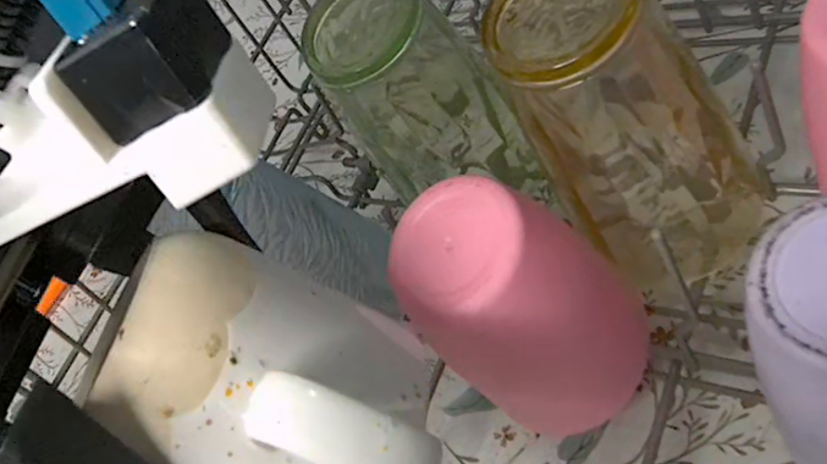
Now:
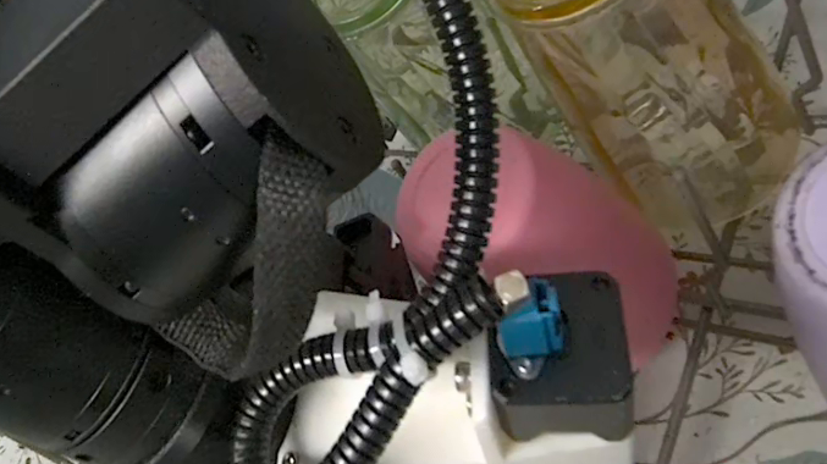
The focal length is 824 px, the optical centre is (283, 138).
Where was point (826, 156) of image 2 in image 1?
[794, 221]
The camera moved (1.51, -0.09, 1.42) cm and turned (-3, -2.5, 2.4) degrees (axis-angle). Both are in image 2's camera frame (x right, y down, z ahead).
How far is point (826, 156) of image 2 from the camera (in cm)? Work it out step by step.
In image 1: (794, 221)
Lens distortion: small
Without the rotation = (794, 221) rotated by (3, 2.5, -2.4) degrees = (846, 157)
Parallax in x = 846 - 826 = 20 px
Pixels from centre = 846 - 283 = 563 px
Depth = (focal length × move right - pixels from centre × move ahead) / parallax = (824 × 1.51 - 563 × 1.42) / 20 = (1244.24 - 799.46) / 20 = 444.78 / 20 = 22.2 cm
